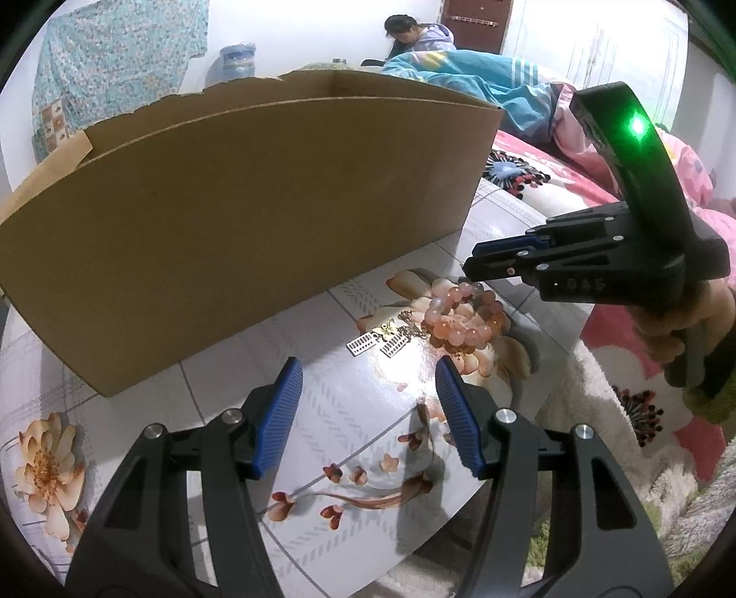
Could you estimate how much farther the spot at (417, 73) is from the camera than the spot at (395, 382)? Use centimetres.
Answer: Roughly 46.5 cm
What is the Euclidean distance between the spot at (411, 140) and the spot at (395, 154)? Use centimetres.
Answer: Roughly 1.1 cm
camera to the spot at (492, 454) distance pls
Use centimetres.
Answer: Roughly 6.2 cm
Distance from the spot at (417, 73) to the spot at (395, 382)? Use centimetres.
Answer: Roughly 81.4 cm
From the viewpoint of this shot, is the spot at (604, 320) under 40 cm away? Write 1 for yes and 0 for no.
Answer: 1
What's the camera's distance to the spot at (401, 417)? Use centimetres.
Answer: Roughly 12.6 cm
